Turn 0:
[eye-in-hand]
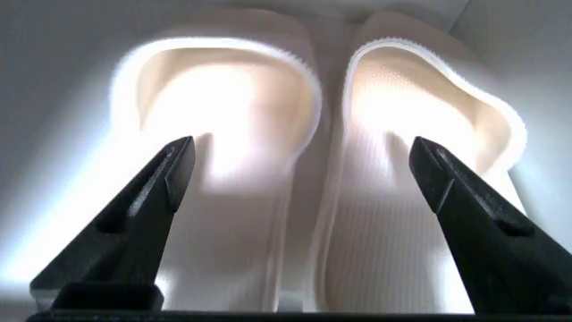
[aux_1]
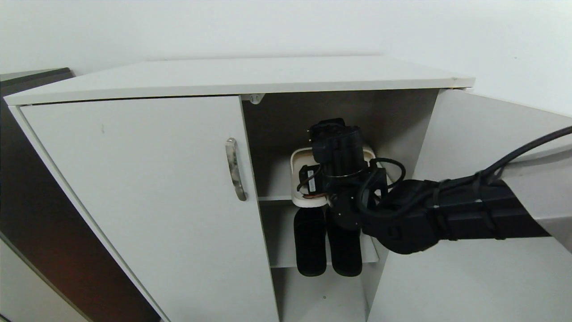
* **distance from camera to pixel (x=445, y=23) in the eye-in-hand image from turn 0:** 25.1 cm
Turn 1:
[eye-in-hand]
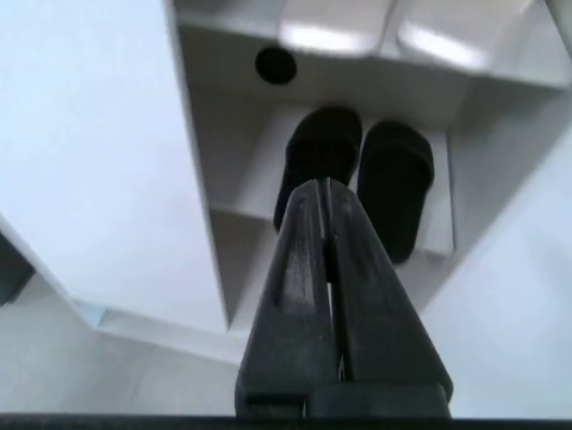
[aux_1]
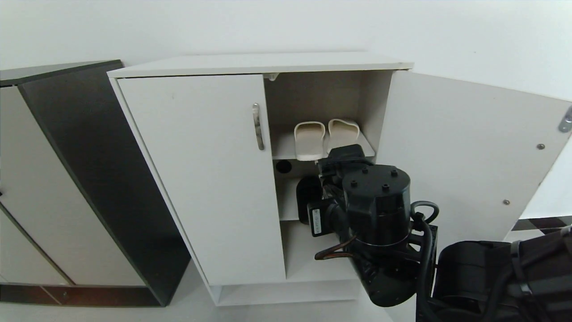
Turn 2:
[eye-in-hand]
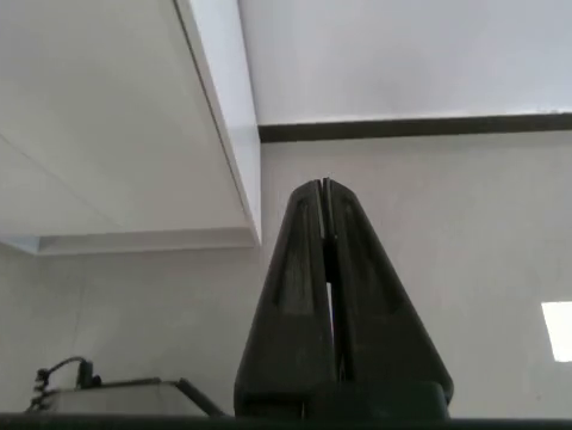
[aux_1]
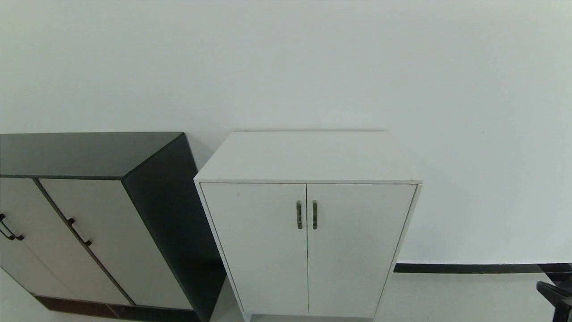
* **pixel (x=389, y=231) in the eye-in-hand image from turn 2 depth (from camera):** 88.9 cm
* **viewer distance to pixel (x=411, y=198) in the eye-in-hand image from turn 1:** 46.0 cm
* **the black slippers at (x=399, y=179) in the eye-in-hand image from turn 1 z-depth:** 47.0 cm
